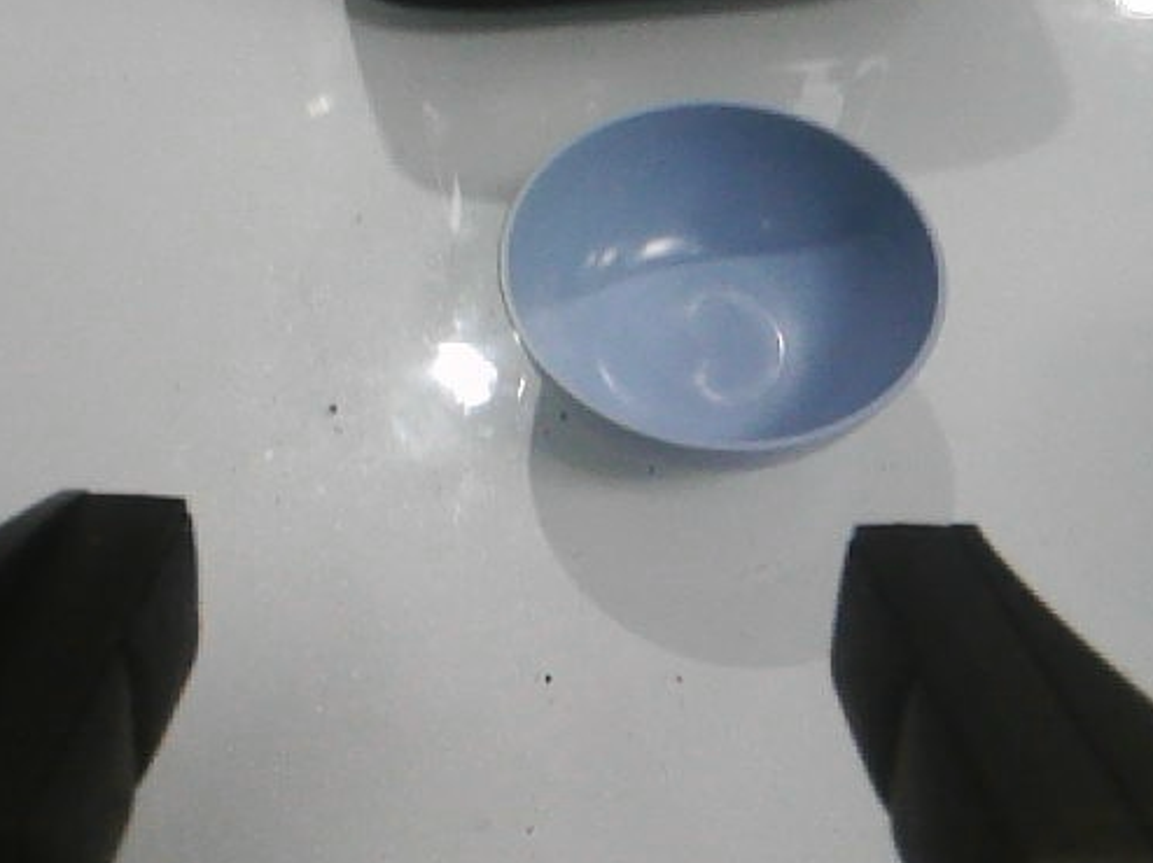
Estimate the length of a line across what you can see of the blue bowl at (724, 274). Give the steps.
Physical span ≈ 13.1 cm
Edge pixels: (502, 278), (939, 278)
Span in pixels = 939 − 502 = 437 px
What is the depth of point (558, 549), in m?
0.36
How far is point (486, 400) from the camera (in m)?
0.39
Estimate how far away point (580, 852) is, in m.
0.31
